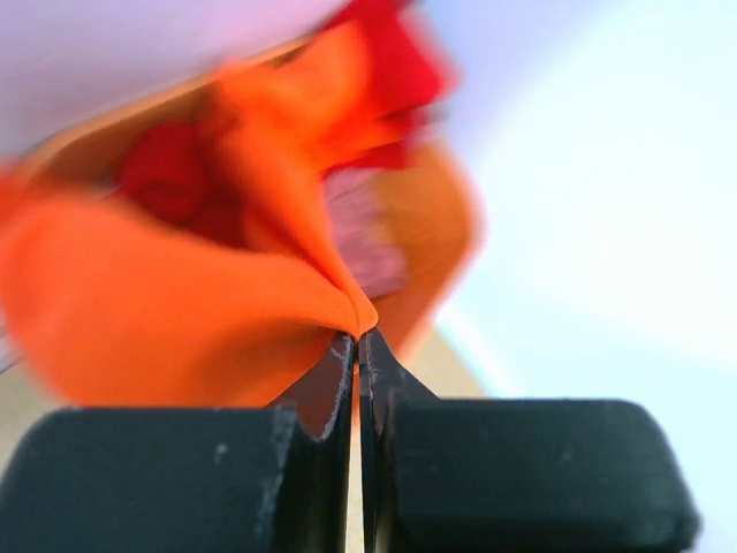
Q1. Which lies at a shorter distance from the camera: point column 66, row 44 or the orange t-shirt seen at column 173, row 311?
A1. Looks like the orange t-shirt seen at column 173, row 311.

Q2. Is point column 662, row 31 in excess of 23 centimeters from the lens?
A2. Yes

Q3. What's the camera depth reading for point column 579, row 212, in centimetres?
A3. The depth is 49.9 centimeters.

